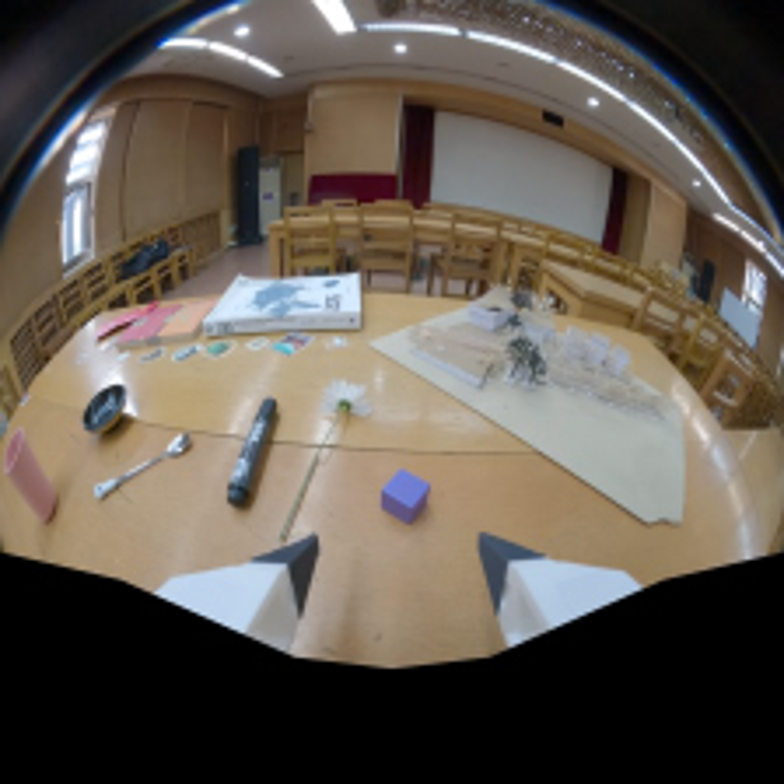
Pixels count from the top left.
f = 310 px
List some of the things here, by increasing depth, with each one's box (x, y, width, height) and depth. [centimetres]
1. purple cube: [382, 469, 48, 53], 23.1 cm
2. black marker: [228, 399, 48, 109], 23.2 cm
3. white flower: [322, 382, 49, 34], 32.8 cm
4. small sticker: [203, 340, 31, 17], 44.1 cm
5. small sticker: [273, 332, 39, 25], 45.5 cm
6. white book: [203, 273, 157, 63], 52.4 cm
7. wooden chair: [357, 203, 56, 91], 191.0 cm
8. wooden chair: [284, 206, 59, 70], 196.3 cm
9. wooden chair: [427, 214, 81, 84], 226.7 cm
10. white projector screen: [430, 112, 182, 130], 479.3 cm

